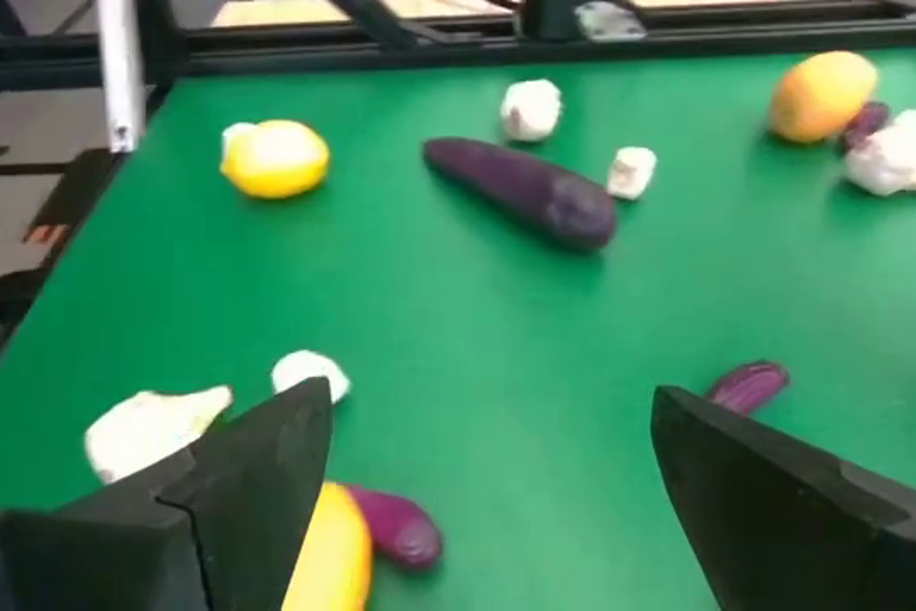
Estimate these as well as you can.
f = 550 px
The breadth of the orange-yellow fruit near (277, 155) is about 7.1 cm.
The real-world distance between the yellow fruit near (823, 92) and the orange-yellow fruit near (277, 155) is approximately 38.4 cm.
